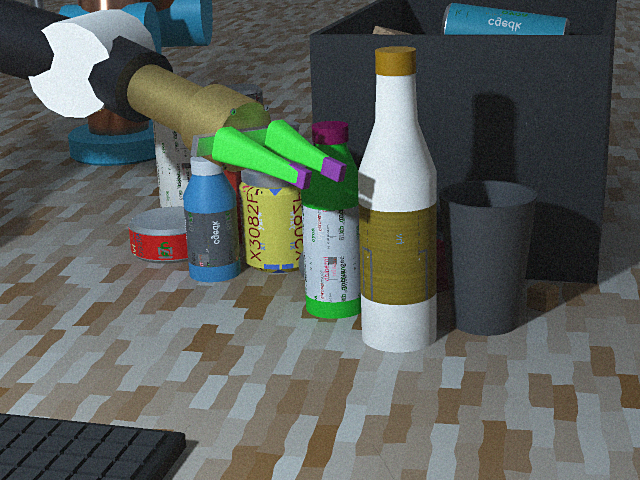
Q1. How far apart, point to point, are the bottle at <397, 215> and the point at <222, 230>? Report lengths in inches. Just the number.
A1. 9.2

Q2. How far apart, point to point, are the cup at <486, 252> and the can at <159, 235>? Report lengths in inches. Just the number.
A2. 13.8

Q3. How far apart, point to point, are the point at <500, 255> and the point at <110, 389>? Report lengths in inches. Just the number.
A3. 12.3

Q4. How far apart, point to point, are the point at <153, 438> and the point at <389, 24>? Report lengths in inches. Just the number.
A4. 27.1

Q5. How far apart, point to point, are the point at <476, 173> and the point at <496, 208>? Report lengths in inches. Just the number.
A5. 5.7

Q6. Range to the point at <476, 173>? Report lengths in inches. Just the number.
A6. 36.5

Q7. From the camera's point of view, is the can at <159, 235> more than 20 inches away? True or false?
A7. True

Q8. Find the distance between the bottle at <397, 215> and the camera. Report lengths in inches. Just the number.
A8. 30.5

